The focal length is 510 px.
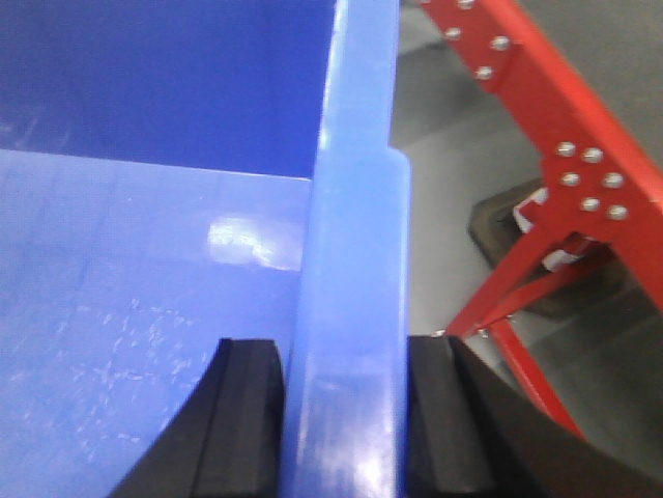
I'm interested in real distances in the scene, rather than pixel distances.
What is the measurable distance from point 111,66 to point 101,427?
0.550ft

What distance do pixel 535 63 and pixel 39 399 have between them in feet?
1.875

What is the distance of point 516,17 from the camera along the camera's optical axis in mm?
605

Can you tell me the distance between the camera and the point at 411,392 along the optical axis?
0.304 ft

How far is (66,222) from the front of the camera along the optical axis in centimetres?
30.0

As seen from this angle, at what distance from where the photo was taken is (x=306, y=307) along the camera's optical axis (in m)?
0.098

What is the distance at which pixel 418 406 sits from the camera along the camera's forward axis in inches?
3.47

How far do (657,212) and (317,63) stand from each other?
0.408 m

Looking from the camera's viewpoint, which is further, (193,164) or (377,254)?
(193,164)

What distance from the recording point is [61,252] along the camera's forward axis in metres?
0.293

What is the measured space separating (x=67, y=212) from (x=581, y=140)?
1.663 ft

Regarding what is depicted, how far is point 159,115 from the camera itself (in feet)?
0.741

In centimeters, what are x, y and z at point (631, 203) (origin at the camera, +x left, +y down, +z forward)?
(-30.9, -2.9, 53.1)

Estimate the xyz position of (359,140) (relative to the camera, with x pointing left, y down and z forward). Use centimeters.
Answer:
(-0.6, -1.9, 10.8)

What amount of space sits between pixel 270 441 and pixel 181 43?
17.7 centimetres

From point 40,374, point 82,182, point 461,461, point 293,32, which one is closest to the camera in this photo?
point 461,461

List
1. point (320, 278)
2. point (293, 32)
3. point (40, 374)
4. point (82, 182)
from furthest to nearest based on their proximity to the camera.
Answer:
point (82, 182) > point (40, 374) > point (293, 32) > point (320, 278)

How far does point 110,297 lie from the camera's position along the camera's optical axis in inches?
10.68

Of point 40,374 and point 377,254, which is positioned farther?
point 40,374

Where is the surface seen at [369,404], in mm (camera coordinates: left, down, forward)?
(-7, 30, 89)

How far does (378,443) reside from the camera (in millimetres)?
85

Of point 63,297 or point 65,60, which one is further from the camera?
point 63,297

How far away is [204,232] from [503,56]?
481 mm
